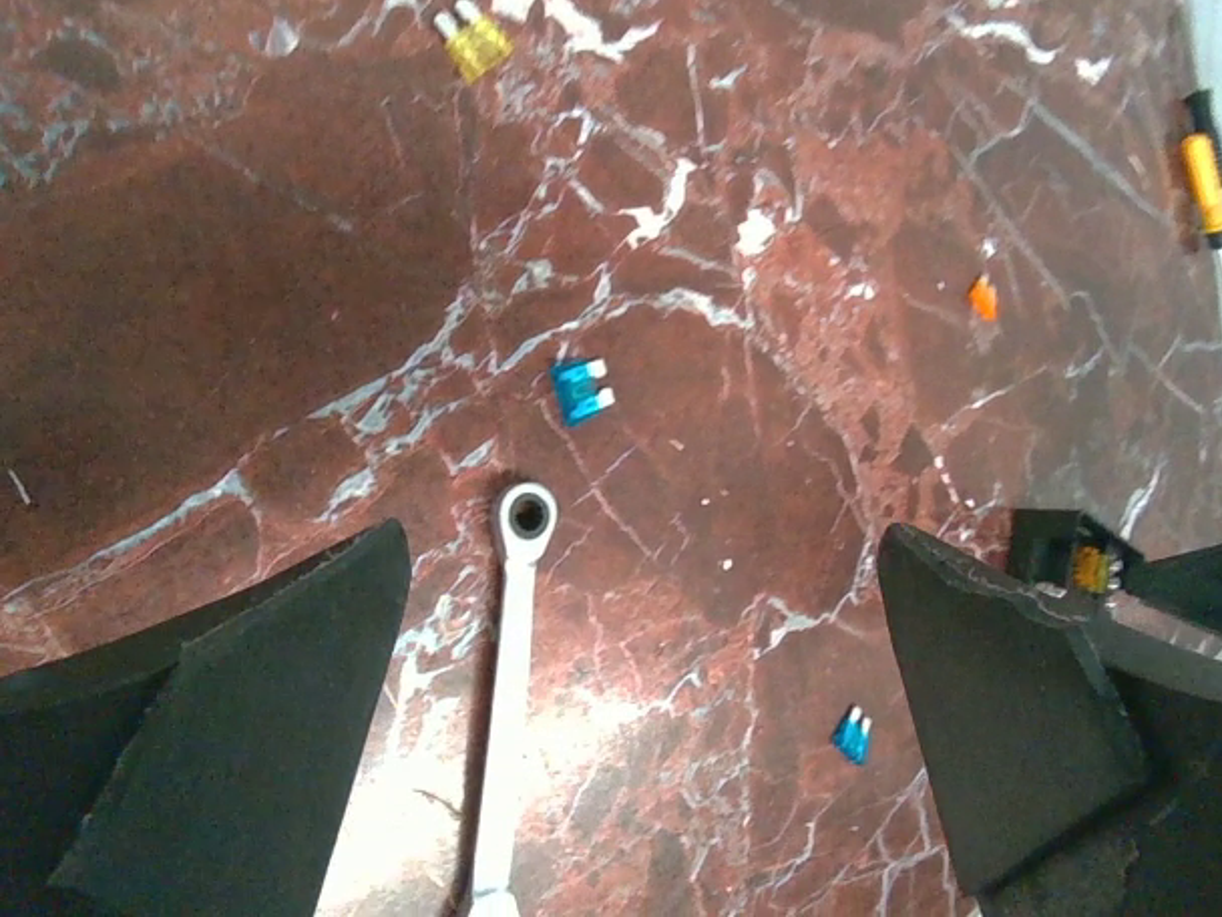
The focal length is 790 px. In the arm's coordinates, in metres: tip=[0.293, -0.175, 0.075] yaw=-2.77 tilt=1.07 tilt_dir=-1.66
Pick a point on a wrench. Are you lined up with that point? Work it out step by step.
Wrench: pixel (525, 509)
Spot straight below the gripper: (436, 509)
Offset right in the picture ≈ 0.026 m
Offset up in the picture ≈ -0.002 m
Picture right, in the arm's axes = (cos(yaw), sin(yaw)) = (cos(-2.77), sin(-2.77)) = (-0.932, -0.363)
Picture up, in the arm's axes = (-sin(yaw), cos(yaw)) = (0.363, -0.932)
Move = offset right × picture right + offset up × picture up = 0.026 × (-0.932, -0.363) + (-0.002) × (0.363, -0.932) = (-0.025, -0.008) m
Target = tip + move = (0.293, -0.175) + (-0.025, -0.008) = (0.268, -0.183) m
Distance to move = √((-0.025)² + (-0.008)²) = 0.026 m
Lined up (within 0.02 m)? 0.026 ≥ 0.02, so no
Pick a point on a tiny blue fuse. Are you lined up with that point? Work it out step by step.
Tiny blue fuse: pixel (577, 379)
Spot straight below the gripper: (436, 509)
Offset right in the picture ≈ 0.043 m
Offset up in the picture ≈ 0.037 m
Picture right, in the arm's axes = (cos(yaw), sin(yaw)) = (cos(-2.77), sin(-2.77)) = (-0.932, -0.363)
Picture up, in the arm's axes = (-sin(yaw), cos(yaw)) = (0.363, -0.932)
Move = offset right × picture right + offset up × picture up = 0.043 × (-0.932, -0.363) + 0.037 × (0.363, -0.932) = (-0.027, -0.050) m
Target = tip + move = (0.293, -0.175) + (-0.027, -0.050) = (0.266, -0.225) m
Distance to move = √((-0.027)² + (-0.050)²) = 0.057 m
Lined up (within 0.02 m)? 0.057 ≥ 0.02, so no
